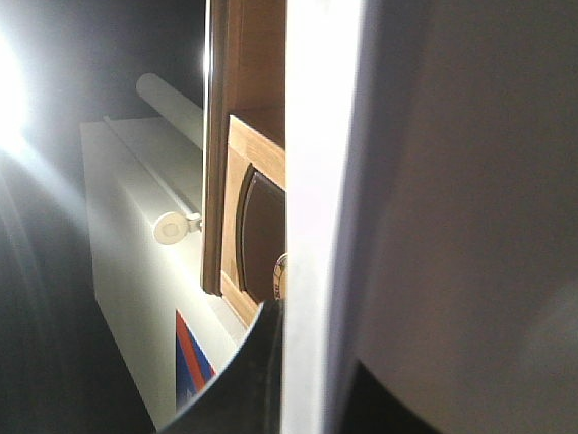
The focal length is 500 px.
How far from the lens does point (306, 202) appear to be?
0.260 feet

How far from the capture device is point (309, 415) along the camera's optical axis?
8.0cm

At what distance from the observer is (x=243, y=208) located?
105.3cm

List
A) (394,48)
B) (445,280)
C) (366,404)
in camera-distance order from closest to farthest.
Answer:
(366,404) < (394,48) < (445,280)

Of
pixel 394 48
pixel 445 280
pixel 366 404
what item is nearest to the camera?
pixel 366 404

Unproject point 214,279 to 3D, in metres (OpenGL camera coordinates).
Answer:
(-0.188, -0.157, -1.283)

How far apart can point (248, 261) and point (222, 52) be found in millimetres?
441

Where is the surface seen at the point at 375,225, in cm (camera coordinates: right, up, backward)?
(2.8, -0.3, -16.2)

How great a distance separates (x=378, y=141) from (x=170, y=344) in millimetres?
1886

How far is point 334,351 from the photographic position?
9.0 cm

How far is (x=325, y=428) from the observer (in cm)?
7.0

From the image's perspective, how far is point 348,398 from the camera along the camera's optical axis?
7.8cm

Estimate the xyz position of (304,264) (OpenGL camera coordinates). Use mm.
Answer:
(2, -8, -82)

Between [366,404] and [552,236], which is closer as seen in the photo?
[366,404]

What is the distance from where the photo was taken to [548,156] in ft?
0.521

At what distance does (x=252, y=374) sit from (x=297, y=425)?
0.036ft

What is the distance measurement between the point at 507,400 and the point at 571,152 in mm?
85

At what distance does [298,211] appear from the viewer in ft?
0.270

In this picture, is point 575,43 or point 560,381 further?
point 560,381

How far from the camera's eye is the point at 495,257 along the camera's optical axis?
160 mm

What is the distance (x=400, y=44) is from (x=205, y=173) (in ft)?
3.382
